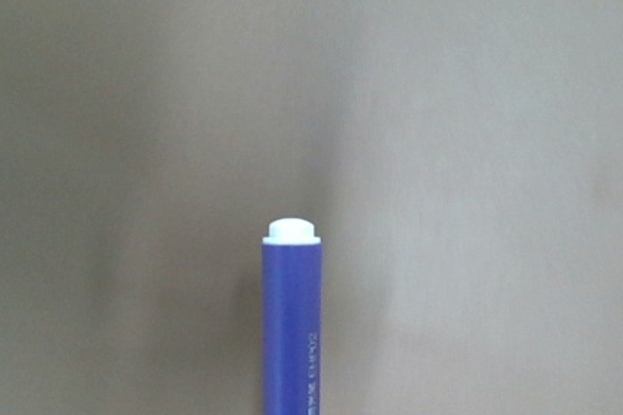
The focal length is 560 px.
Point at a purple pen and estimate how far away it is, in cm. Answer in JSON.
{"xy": [289, 247], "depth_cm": 14.2}
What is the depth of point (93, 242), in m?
0.259
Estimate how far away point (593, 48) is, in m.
0.244
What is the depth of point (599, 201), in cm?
24.9
